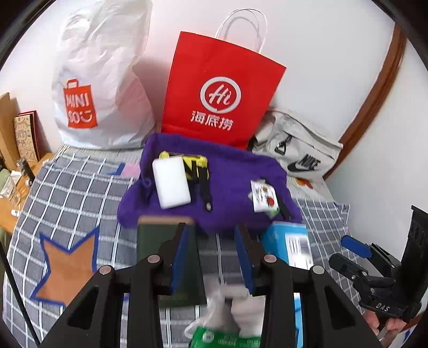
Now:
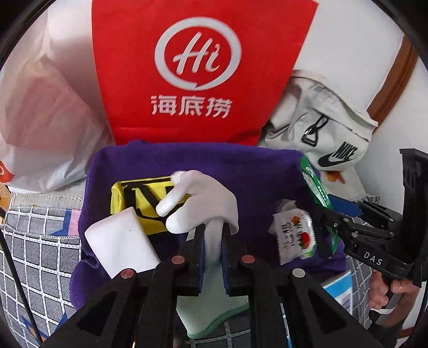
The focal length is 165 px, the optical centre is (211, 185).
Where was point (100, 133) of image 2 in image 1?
[153, 125]
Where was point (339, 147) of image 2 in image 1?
[302, 158]
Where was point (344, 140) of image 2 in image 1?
[307, 153]
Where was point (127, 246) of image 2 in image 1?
[178, 169]
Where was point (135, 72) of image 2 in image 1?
[188, 96]
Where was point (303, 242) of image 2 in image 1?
[269, 202]
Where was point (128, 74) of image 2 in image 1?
[184, 96]
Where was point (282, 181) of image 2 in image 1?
[259, 173]
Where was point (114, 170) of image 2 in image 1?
[161, 146]
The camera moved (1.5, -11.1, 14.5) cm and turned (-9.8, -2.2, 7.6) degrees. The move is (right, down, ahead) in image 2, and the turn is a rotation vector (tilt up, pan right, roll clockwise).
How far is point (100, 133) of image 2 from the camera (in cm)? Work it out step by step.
Match in image 1: (153, 125)
Lens distortion: too large to triangulate
Depth ≈ 19.4 cm
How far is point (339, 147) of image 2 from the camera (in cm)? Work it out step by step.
Match in image 1: (302, 158)
Lens distortion: too large to triangulate
Depth ≈ 24.3 cm
